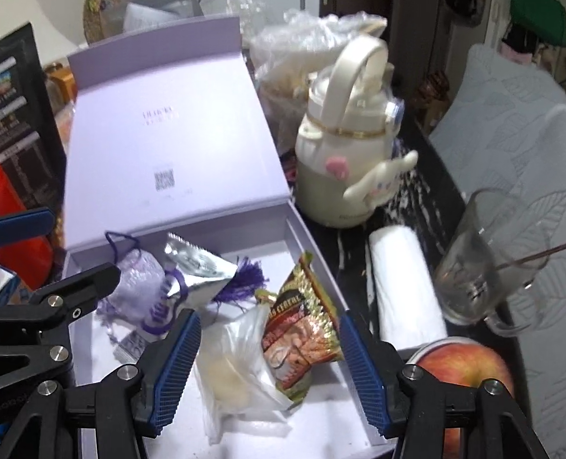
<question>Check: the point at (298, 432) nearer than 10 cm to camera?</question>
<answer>no</answer>
